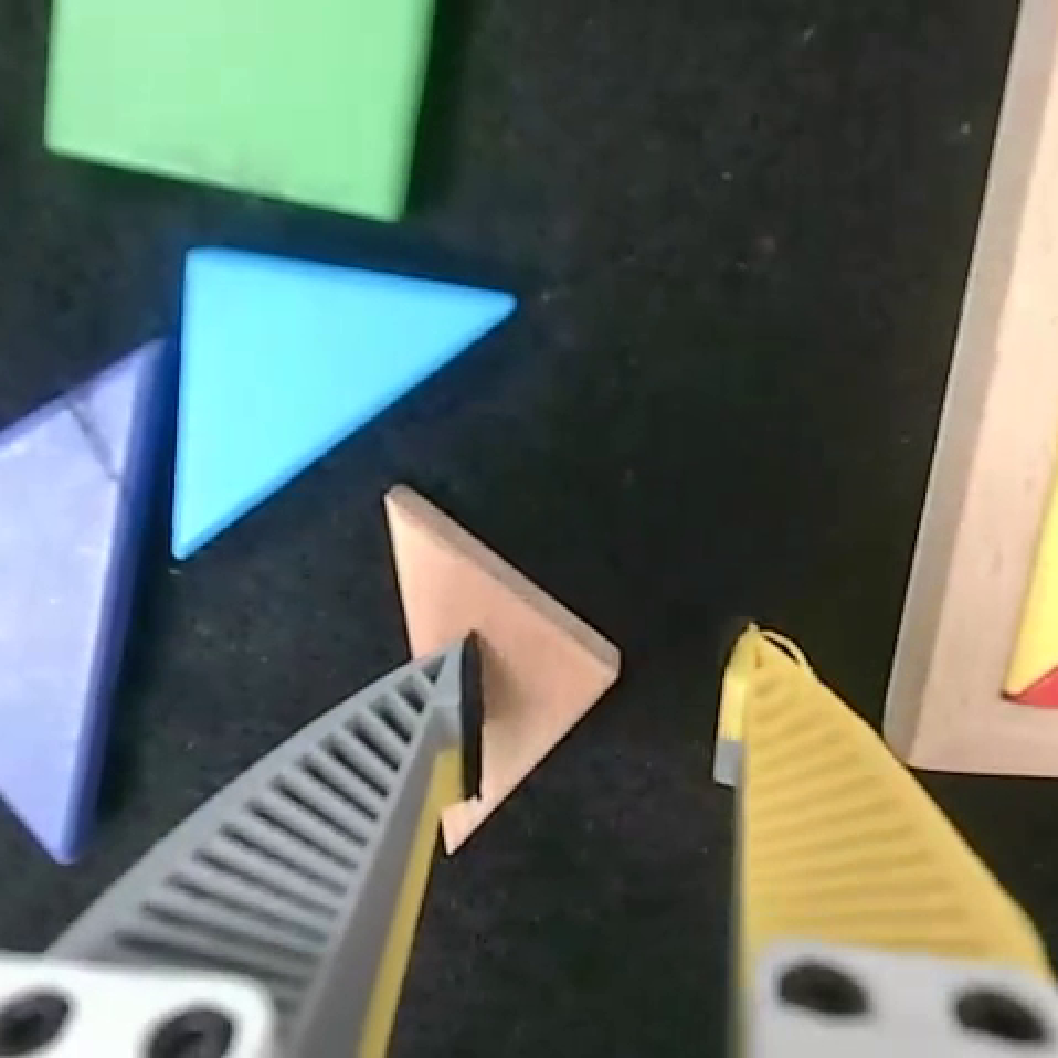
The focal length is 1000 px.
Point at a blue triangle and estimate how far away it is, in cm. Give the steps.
Location: (299, 374)
Opposite edges: (211, 249), (349, 434)
Size in the image = sqrt((349 - 211)**2 + (434 - 249)**2) = 231 px
True size ~ 2.3 cm
Distance from the camera = focal length * true size / size in the image = 1000 * 2.3 / 231 = 10.0 cm
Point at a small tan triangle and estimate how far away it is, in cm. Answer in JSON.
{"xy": [495, 650], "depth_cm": 11.9}
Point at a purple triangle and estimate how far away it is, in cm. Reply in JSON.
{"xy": [1, 595], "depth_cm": 11.0}
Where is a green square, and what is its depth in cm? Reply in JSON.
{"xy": [239, 98], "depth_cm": 9.7}
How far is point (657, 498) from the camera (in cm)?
11.9
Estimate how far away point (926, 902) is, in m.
0.084
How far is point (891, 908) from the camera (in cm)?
8.3
